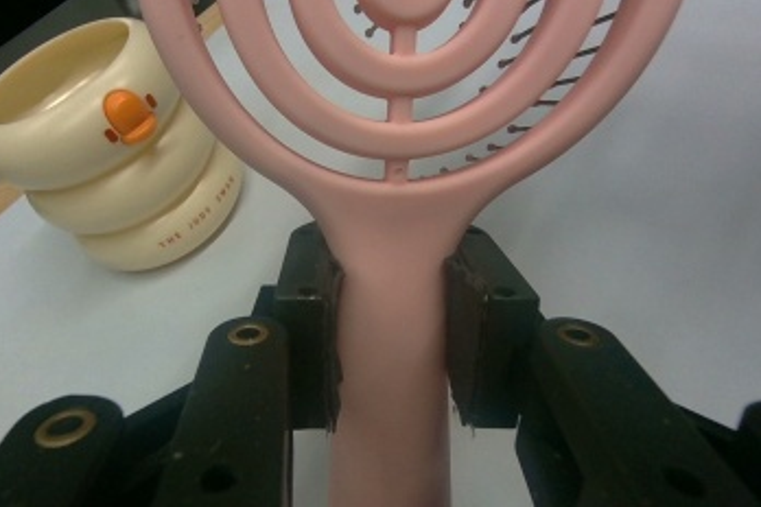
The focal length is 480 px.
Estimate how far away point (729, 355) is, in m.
0.155
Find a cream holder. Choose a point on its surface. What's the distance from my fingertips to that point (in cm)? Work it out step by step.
Where the fingertips would meet: at (381, 276), depth: about 11.4 cm
Cream holder: at (88, 132), depth: about 19.1 cm
Ahead = object depth - fingertip depth = 19.1 - 11.4 = 7.7 cm
Right of the fingertips: about -11.2 cm
Down from the fingertips: about -5.3 cm
Distance = sqrt(ahead^2 + right^2 + down^2) = sqrt(7.7^2 + (-11.2)^2 + (-5.3)^2) = 14.6 cm
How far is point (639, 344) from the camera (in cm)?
16.6
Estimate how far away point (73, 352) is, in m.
0.243
